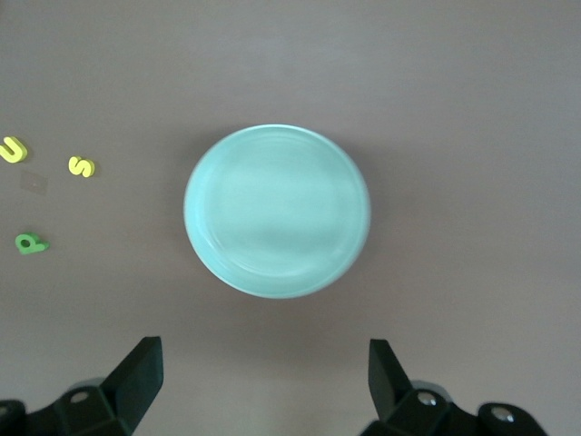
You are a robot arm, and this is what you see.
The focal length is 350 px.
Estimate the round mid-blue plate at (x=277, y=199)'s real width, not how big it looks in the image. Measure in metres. about 0.201 metres
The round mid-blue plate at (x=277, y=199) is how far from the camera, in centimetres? about 39.9 centimetres
